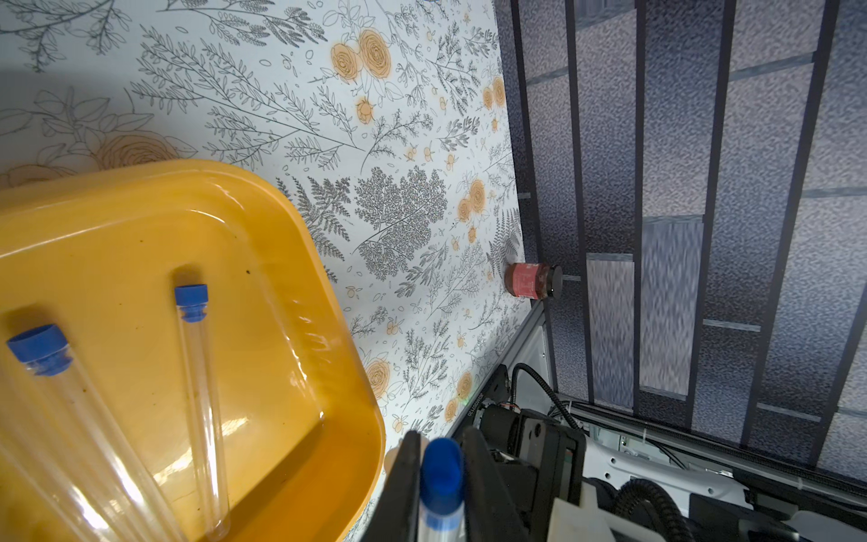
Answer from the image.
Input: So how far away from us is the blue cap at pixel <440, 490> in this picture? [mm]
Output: 79 millimetres
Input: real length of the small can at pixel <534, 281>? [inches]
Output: 3.6 inches
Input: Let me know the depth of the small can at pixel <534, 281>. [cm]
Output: 49.3 centimetres
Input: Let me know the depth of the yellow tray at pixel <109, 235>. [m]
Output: 0.163 metres
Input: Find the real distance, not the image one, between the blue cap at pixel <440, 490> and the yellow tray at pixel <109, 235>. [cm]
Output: 20.7 centimetres
